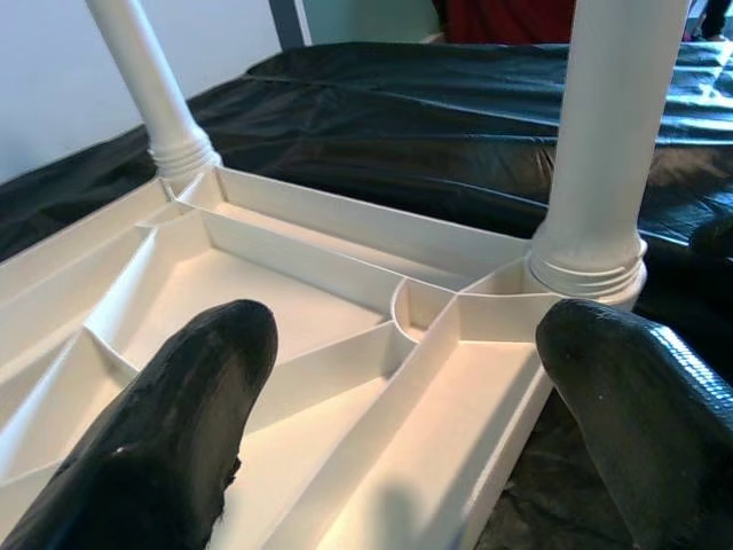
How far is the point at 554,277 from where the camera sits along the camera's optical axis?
21.4cm

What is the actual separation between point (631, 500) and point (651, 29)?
153 millimetres

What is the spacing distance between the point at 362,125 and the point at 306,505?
1.256 ft

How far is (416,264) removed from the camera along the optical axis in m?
0.28

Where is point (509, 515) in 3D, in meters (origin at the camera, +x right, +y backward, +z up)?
(0.051, -0.169, -0.088)

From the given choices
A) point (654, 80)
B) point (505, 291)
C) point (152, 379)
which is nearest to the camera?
point (152, 379)

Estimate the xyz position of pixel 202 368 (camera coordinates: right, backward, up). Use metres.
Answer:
(-0.025, -0.070, -0.014)

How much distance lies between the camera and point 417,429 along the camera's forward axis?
7.44 inches

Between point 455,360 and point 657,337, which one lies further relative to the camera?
point 455,360

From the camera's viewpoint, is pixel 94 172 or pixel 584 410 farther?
pixel 94 172

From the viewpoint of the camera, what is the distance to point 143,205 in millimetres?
350

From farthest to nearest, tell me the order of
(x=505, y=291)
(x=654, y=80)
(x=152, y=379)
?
(x=505, y=291) → (x=654, y=80) → (x=152, y=379)

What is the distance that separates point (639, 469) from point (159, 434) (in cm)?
7.0

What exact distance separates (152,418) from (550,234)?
7.73 inches

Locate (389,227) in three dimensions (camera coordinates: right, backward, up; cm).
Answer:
(1.3, -28.6, 2.9)

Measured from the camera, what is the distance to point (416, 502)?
0.545 feet

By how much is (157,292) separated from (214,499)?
25.1cm

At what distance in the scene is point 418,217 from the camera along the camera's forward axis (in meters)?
0.27

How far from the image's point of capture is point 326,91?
0.57m

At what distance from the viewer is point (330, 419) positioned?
0.659 feet

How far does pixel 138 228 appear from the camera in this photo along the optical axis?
1.056ft

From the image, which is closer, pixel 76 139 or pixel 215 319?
pixel 215 319

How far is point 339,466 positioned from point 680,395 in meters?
0.13
